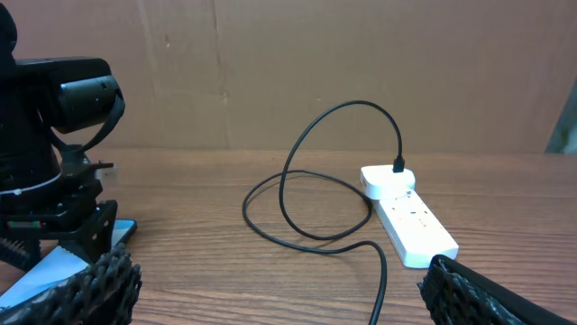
How far do the fingertips need to slide left or right to match up with the socket at <410, 221>? Reply in plain English. It's 15 centimeters right.
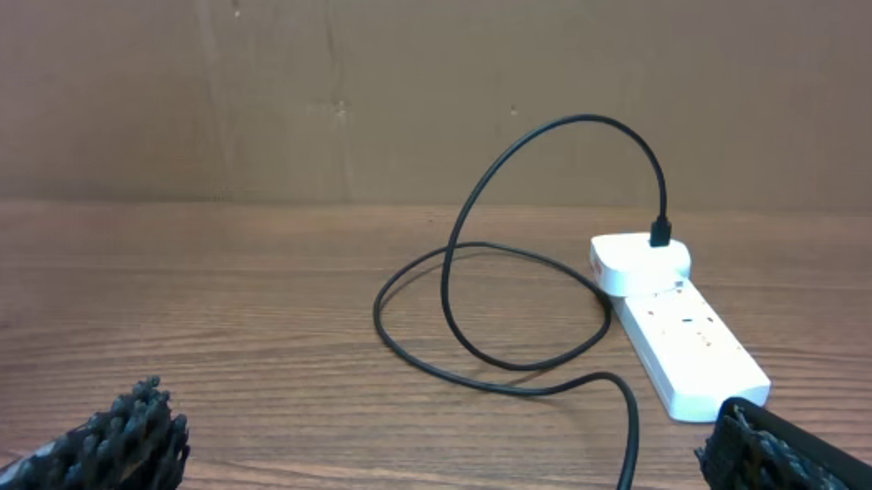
How far do the fingertips need to slide left or right to match up with the socket at <682, 328>? Reply in plain English. It's 16 centimeters right.
